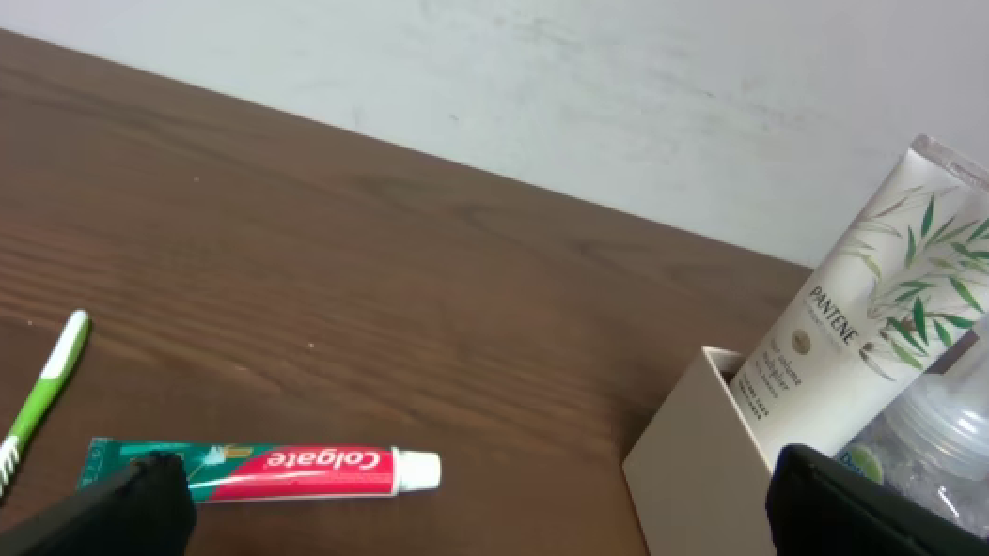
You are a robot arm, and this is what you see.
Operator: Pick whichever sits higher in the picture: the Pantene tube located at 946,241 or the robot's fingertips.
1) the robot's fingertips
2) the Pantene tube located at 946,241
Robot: 2
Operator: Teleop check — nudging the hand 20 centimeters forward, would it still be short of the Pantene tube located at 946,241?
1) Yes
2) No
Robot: 2
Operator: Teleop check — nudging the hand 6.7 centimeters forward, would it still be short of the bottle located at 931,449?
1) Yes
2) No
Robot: 1
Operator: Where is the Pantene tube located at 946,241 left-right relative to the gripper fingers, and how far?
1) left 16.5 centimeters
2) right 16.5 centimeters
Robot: 2
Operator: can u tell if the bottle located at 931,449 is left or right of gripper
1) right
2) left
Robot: 1
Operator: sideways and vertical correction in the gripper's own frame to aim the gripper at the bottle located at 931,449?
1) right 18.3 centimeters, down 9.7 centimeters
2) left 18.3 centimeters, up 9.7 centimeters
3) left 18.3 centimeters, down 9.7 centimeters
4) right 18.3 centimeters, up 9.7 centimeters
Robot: 1
